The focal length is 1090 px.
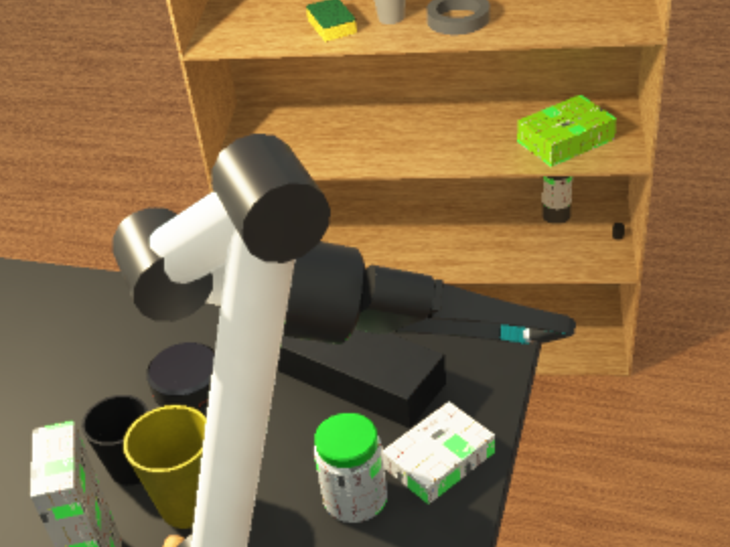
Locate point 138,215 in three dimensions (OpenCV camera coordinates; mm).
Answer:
(-156, -40, 747)

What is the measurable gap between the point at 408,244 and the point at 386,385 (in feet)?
3.90

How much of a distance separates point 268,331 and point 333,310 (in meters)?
0.07

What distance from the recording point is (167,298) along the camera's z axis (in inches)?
28.68

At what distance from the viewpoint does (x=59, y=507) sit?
0.93 metres

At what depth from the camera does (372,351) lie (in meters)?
1.21

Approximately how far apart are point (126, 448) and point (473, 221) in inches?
56.46

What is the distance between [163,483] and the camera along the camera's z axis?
3.399ft

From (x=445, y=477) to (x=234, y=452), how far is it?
397mm

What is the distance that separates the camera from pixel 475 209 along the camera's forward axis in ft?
7.89

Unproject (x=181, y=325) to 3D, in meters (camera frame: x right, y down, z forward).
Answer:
(-0.228, 0.064, 1.339)

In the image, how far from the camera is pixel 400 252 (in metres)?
2.32

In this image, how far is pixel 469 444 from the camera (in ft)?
3.66

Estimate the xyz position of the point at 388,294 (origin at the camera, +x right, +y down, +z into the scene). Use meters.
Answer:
(0.016, 0.015, 0.741)

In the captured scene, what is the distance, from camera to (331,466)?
103.6 centimetres

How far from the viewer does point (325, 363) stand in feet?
3.93
